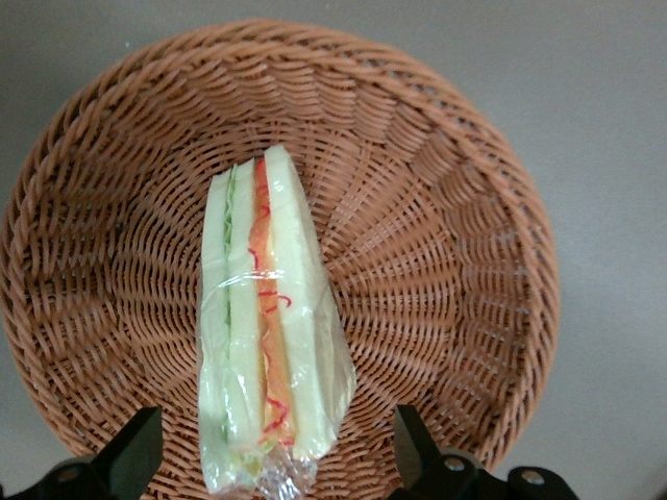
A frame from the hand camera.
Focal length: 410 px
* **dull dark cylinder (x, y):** Can't see any dull dark cylinder
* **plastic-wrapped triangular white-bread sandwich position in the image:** <268, 333>
